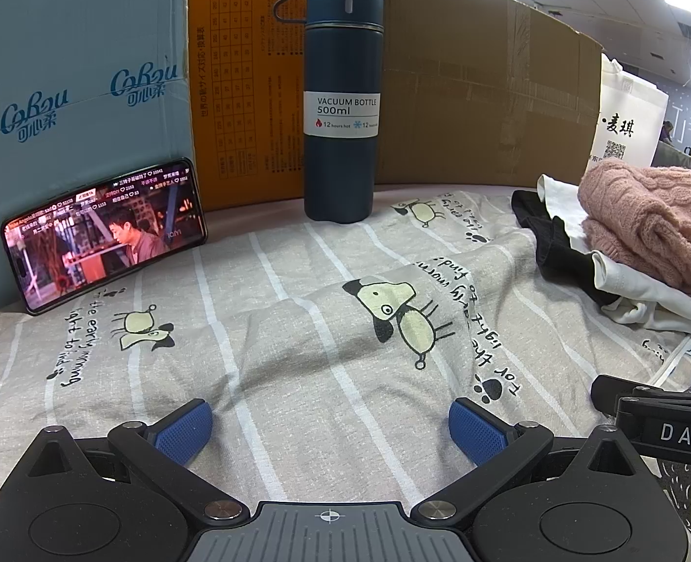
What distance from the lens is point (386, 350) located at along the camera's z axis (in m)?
0.166

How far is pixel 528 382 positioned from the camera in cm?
15.6

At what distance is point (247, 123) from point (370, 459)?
30.8 centimetres

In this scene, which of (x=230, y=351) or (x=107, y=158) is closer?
(x=230, y=351)

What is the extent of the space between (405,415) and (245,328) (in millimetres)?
84

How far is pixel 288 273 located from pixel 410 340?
10.3 centimetres

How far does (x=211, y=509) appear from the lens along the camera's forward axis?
57 millimetres

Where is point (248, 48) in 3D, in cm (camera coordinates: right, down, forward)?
(-8.5, -21.5, 27.7)

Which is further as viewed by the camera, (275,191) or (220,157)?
(275,191)

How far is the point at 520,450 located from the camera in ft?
0.249

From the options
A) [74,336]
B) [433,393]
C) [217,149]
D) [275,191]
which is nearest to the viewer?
[433,393]

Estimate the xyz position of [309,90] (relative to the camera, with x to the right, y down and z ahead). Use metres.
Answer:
(-0.027, -0.155, 0.268)

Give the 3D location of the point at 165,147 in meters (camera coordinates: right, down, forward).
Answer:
(-0.138, -0.107, 0.247)

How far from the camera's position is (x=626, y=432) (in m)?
0.107

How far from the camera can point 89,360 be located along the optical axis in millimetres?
152

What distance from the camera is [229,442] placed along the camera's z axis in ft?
0.415

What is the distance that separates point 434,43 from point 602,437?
1.365 ft

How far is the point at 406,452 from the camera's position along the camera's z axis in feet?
0.415

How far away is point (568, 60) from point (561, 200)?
265mm

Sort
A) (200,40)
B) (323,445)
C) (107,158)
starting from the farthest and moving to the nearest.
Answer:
(200,40)
(107,158)
(323,445)

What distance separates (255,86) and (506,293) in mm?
277

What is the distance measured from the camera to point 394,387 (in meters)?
0.152

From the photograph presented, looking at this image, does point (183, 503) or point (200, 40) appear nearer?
point (183, 503)
